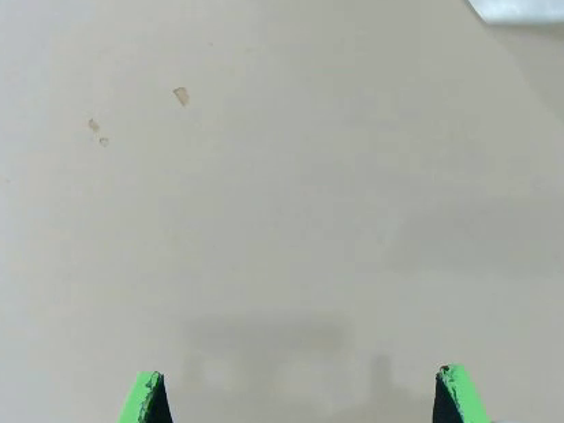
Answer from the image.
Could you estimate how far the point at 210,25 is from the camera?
12.4 in
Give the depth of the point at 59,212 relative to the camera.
12.1 in
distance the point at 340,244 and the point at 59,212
7.3 in
